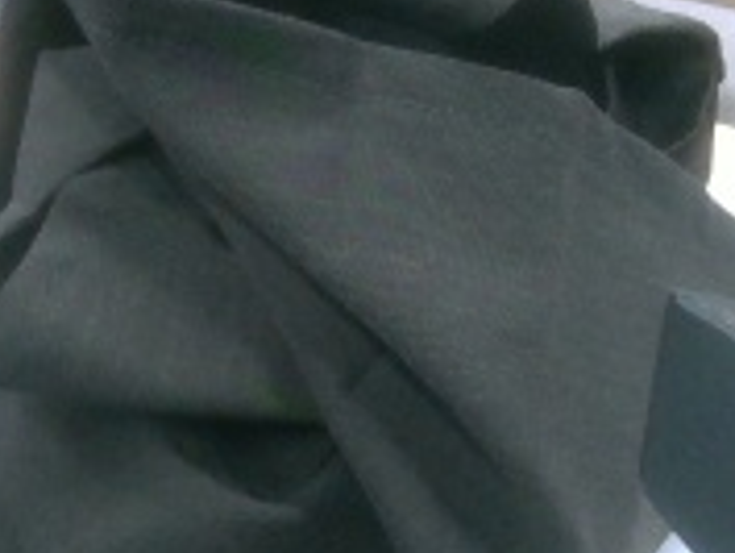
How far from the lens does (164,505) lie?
0.175 meters

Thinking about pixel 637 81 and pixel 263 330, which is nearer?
pixel 263 330

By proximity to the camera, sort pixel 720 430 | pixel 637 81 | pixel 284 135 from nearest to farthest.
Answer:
pixel 720 430 < pixel 284 135 < pixel 637 81

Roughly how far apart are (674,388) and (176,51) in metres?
0.107

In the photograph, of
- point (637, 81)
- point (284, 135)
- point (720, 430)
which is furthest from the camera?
point (637, 81)

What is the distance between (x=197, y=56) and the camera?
0.165m

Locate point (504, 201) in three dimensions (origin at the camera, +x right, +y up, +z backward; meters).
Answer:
(0.025, 0.014, -0.178)

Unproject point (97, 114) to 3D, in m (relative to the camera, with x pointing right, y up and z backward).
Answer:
(-0.057, 0.034, -0.186)

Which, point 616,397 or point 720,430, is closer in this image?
point 720,430

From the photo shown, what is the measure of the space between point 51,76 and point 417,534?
0.122 metres

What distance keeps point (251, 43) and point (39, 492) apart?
102 mm

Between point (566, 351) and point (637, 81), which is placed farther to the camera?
point (637, 81)

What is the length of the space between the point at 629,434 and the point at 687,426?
92 millimetres

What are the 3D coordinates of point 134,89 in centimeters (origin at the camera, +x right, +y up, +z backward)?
(-4.3, 3.5, -16.3)

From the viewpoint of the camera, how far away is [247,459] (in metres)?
0.181

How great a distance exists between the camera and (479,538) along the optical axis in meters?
0.170

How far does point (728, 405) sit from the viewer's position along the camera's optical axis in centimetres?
9.1

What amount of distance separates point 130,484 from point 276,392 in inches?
1.41

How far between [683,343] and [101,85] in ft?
0.436

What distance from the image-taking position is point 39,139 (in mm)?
190

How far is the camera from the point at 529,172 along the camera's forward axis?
18.1 cm

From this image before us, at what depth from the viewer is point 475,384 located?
6.42 inches

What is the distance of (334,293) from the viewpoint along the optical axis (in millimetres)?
164
